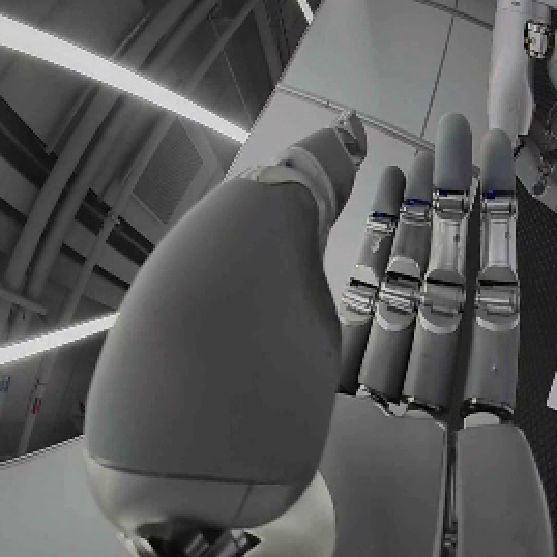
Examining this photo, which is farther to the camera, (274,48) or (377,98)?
(274,48)

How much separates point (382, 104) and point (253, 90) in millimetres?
2425

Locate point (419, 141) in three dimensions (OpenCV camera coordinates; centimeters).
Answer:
(69.8, -53.1, 122.1)

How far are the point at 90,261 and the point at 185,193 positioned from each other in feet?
4.17

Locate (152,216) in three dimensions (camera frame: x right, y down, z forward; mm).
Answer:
(-1391, -514, 2919)

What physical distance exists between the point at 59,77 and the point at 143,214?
1.43 metres

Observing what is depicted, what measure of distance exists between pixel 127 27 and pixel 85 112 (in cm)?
77.9

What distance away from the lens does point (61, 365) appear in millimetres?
2403

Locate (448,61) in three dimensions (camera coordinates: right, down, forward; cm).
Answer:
(102.0, -102.6, 129.5)

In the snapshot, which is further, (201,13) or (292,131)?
(201,13)

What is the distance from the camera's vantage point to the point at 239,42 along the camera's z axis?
2.74 metres

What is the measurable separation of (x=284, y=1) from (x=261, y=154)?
8.542ft

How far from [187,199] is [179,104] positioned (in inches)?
56.09

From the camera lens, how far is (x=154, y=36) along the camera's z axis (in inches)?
72.80

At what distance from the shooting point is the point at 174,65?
92.31 inches

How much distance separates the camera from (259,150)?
4.896 ft

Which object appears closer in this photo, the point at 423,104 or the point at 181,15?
the point at 423,104

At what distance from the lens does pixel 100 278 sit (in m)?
2.70

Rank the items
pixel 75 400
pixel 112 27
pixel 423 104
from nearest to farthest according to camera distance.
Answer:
pixel 423 104
pixel 112 27
pixel 75 400

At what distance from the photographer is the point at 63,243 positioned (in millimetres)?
2204

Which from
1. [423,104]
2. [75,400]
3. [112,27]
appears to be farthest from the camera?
[75,400]

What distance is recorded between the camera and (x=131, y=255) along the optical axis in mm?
2937

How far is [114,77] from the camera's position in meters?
1.29
